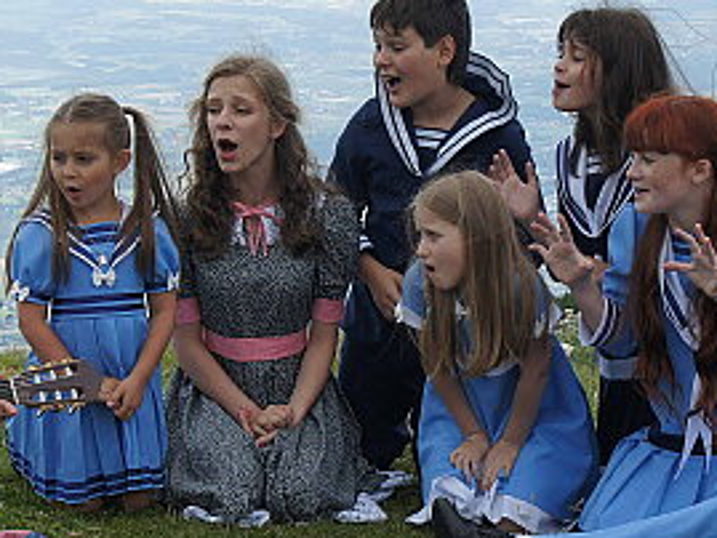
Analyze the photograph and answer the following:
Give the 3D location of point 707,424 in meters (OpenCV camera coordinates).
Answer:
(1.40, 0.62, 6.88)

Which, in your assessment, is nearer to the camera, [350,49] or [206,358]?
[206,358]

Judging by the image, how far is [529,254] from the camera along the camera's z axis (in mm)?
7601

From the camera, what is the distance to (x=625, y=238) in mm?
7166

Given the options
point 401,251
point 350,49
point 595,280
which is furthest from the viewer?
point 350,49

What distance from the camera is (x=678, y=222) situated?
6833 mm

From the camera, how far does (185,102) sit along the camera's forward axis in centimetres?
817

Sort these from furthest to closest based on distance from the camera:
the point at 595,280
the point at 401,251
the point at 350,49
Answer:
the point at 350,49, the point at 401,251, the point at 595,280

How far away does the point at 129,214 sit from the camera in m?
7.92

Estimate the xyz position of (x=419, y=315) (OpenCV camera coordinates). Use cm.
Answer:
(27, 21, 755)

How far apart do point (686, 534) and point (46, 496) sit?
124 inches

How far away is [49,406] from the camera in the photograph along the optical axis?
724cm

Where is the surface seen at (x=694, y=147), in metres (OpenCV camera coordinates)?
(1.29, -0.47, 6.61)

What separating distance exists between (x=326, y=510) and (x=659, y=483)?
166cm

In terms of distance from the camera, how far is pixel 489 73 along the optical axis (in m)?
8.30

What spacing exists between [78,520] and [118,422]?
478 millimetres

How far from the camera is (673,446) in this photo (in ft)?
23.2

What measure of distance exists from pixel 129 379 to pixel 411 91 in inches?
74.3

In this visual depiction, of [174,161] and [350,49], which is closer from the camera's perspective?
[174,161]

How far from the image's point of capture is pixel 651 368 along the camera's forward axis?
7062mm

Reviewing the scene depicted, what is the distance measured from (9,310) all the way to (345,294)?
5.28 feet

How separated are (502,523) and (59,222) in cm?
243

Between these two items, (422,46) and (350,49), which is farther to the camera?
(350,49)
